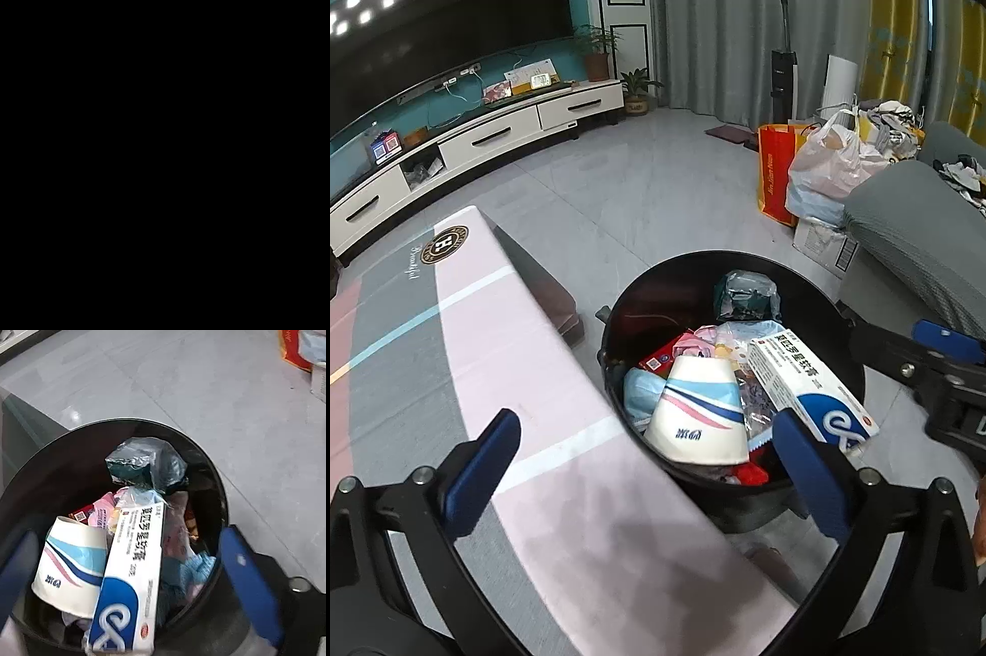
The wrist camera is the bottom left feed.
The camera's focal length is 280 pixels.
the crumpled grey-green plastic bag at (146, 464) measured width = 5 cm
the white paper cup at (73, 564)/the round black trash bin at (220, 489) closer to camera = the round black trash bin
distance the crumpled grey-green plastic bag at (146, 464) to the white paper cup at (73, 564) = 11 cm
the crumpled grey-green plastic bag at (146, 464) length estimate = 8 cm
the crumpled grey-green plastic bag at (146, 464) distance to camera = 24 cm
